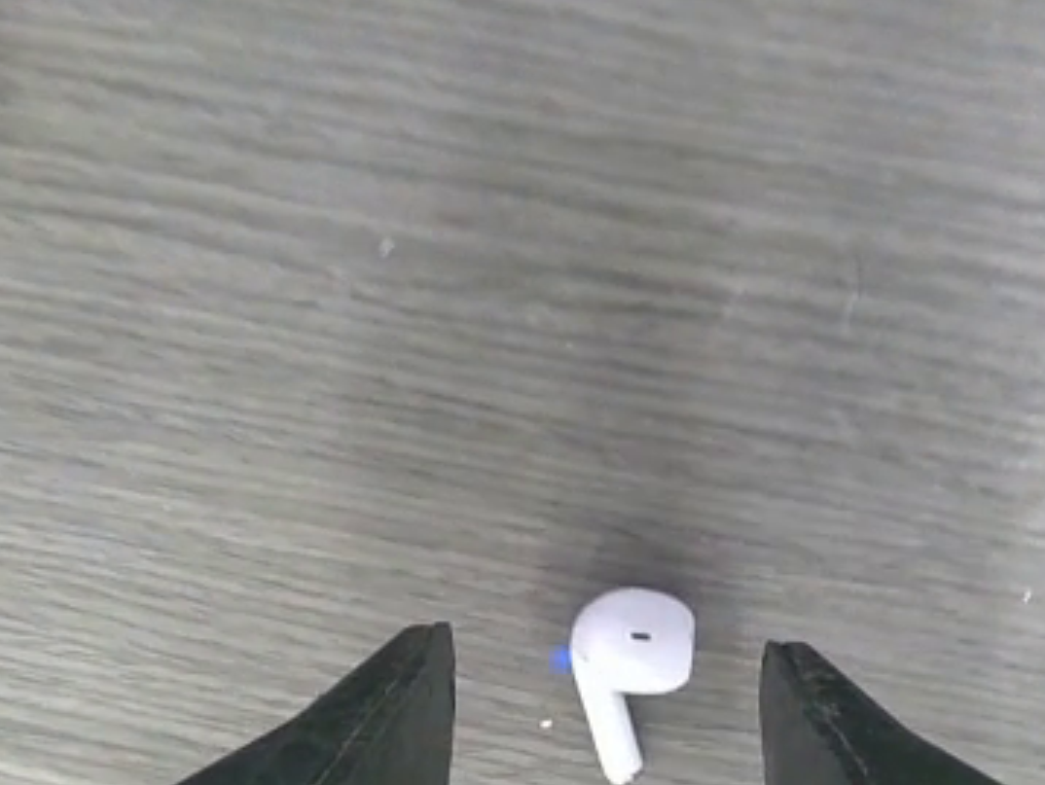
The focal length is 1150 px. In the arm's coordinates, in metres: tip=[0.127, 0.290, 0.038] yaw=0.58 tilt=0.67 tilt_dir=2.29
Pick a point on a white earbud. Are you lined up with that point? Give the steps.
White earbud: pixel (634, 634)
Spot straight below the gripper: (610, 648)
Gap right in the image: about 0.003 m
Gap up in the image: about 0.001 m
Image right, in the arm's axes = (cos(yaw), sin(yaw)) = (cos(0.58), sin(0.58)) = (0.836, 0.548)
Image up, in the arm's axes = (-sin(yaw), cos(yaw)) = (-0.548, 0.836)
Move = gap right * image right + gap up * image up = 0.003 * (0.836, 0.548) + 0.001 * (-0.548, 0.836) = (0.002, 0.002) m
Goal = tip + move = (0.127, 0.290) + (0.002, 0.002) = (0.129, 0.292) m
Distance to move = sqrt(0.002^2 + 0.002^2) = 0.003 m
Lined up (within 0.02 m)? 0.003 < 0.02, so yes
